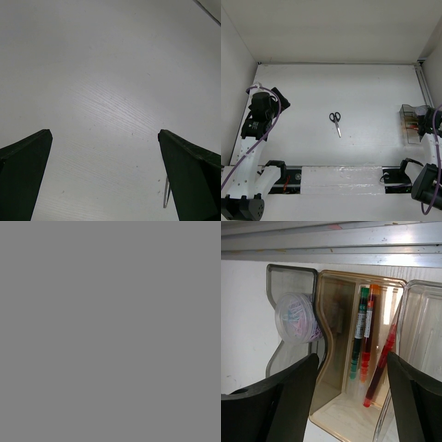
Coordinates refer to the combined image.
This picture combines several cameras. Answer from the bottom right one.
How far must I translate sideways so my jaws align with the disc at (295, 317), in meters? left by 0.065
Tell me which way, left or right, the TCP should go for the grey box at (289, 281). left
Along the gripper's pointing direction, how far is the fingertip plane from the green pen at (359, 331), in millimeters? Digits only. 54
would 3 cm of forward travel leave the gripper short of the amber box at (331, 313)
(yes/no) Yes
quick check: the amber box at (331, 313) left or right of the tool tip left
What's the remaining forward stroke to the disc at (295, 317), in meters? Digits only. 0.064
